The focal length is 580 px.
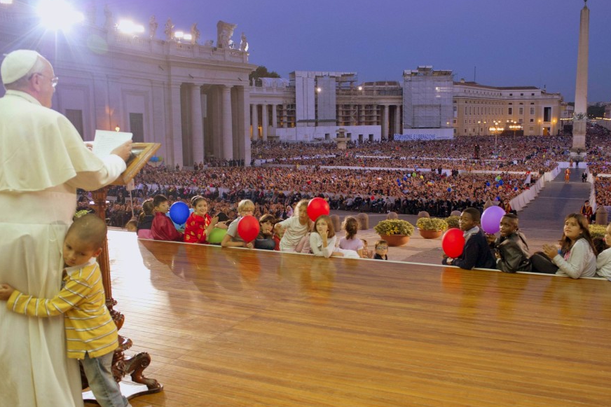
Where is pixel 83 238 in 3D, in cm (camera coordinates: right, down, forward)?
(-106, 17, 278)

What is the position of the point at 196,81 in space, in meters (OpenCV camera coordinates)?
(-7.17, -8.03, 38.43)

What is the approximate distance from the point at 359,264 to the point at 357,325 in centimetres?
250

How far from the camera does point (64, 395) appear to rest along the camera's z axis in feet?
9.32

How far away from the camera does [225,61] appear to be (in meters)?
39.8

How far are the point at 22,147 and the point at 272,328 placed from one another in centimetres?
267

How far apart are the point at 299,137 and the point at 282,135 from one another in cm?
228

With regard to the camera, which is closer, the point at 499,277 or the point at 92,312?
the point at 92,312

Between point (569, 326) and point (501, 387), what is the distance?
1.52m

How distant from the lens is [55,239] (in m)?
2.82

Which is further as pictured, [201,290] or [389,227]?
[389,227]

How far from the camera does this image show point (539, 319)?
4974mm

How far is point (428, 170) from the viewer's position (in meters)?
37.7

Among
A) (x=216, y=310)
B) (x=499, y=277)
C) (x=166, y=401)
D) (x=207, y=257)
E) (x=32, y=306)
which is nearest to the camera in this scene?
(x=32, y=306)

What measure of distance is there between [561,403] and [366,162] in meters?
41.0

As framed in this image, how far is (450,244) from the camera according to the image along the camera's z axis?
7.30 m

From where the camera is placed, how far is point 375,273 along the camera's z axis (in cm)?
680

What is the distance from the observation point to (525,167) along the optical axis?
37224 mm

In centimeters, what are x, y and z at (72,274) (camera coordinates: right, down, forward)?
(-113, 34, 283)

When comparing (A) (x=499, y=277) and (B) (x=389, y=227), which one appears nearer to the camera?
(A) (x=499, y=277)

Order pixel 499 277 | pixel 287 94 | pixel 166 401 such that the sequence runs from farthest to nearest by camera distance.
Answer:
pixel 287 94
pixel 499 277
pixel 166 401

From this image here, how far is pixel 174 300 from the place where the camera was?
5.77 metres

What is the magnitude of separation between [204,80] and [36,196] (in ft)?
123
